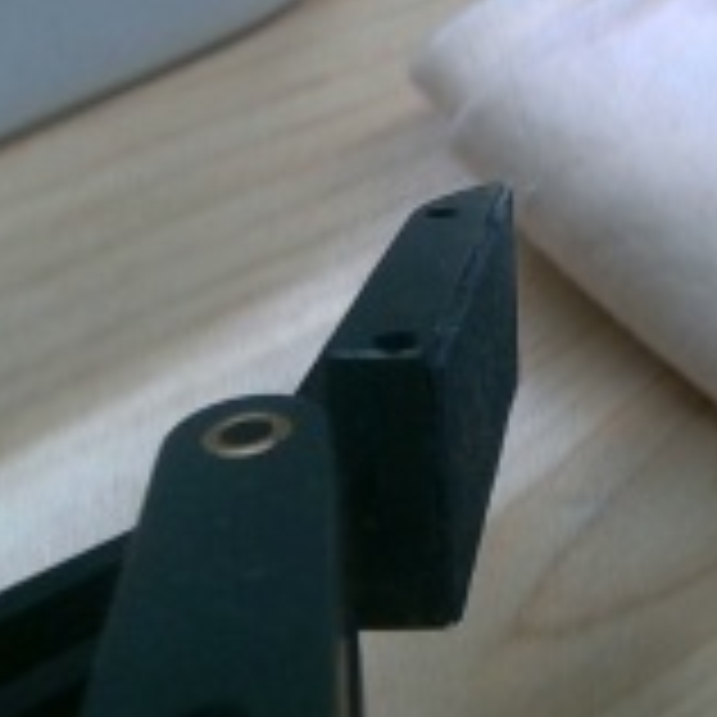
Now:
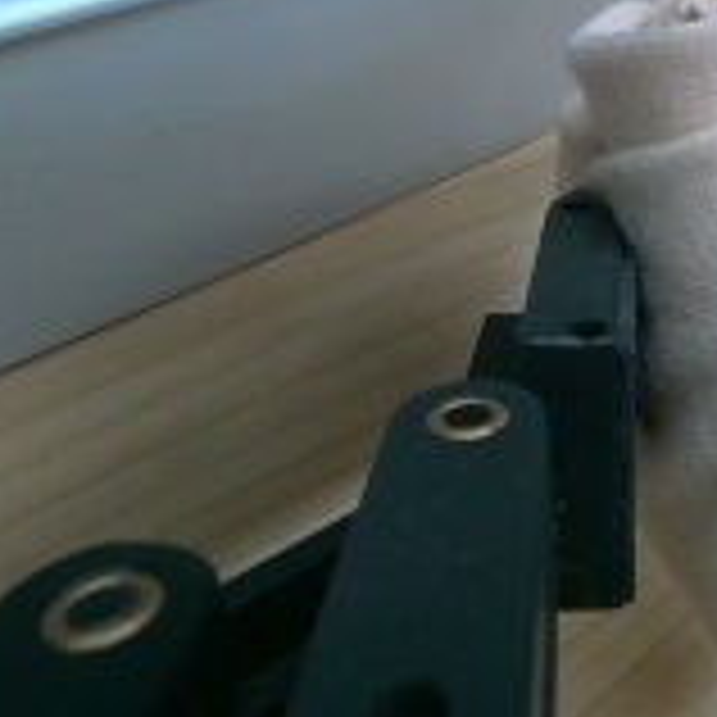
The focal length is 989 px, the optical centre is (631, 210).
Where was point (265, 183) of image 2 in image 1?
out of view
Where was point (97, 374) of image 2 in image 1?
out of view
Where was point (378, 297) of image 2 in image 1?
[7, 243]
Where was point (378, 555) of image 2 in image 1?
on the gripper
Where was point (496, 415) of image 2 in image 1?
on the gripper
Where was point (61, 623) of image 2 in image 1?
on the gripper
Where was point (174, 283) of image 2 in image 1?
out of view
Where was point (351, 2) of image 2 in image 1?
out of view
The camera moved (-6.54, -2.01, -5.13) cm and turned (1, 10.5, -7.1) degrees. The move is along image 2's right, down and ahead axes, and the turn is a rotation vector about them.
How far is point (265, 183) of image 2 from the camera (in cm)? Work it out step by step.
Match in image 1: out of view, so can't triangulate
Estimated depth: about 13.8 cm
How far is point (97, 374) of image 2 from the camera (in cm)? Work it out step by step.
Match in image 1: out of view, so can't triangulate
Estimated depth: about 14.6 cm
